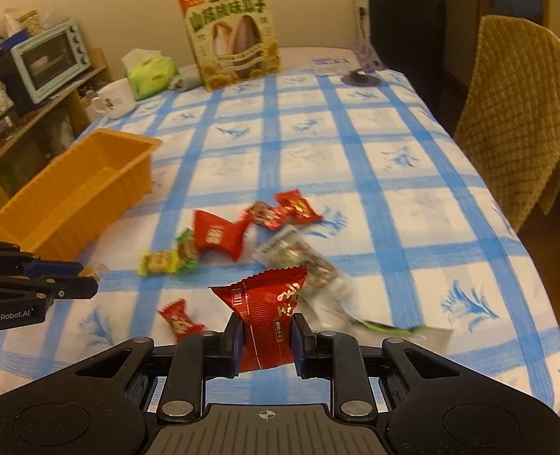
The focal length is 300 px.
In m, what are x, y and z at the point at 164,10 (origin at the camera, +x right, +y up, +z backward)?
(-0.498, 0.987, -1.044)

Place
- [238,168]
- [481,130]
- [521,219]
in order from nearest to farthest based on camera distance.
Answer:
[238,168] < [521,219] < [481,130]

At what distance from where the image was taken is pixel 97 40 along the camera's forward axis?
109.9 centimetres

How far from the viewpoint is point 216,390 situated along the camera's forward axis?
0.206m

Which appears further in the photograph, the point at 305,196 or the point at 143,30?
the point at 143,30

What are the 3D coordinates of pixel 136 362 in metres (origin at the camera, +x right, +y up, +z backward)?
(-0.038, -0.036, -0.069)

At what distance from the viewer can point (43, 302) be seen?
0.147 metres

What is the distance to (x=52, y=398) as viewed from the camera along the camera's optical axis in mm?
46

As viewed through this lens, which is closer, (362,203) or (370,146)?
(362,203)

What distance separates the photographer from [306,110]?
50.4cm

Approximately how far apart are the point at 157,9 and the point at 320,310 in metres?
1.447

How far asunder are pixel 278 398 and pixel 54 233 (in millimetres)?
288

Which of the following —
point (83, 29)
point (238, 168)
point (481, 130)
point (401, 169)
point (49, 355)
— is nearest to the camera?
point (49, 355)

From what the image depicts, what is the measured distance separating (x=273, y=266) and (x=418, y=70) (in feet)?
3.378

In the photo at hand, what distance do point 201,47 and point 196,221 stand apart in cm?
46.9

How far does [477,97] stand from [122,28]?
1.485 m

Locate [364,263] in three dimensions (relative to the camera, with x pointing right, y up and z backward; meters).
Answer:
(0.078, -0.032, -0.273)

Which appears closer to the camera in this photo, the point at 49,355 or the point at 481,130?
the point at 49,355

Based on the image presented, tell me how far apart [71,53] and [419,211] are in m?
1.566

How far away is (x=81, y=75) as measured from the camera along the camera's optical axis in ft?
3.656

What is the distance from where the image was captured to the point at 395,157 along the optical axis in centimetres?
38.3

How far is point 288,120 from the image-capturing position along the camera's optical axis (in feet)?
1.585

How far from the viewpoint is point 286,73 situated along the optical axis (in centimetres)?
66.4
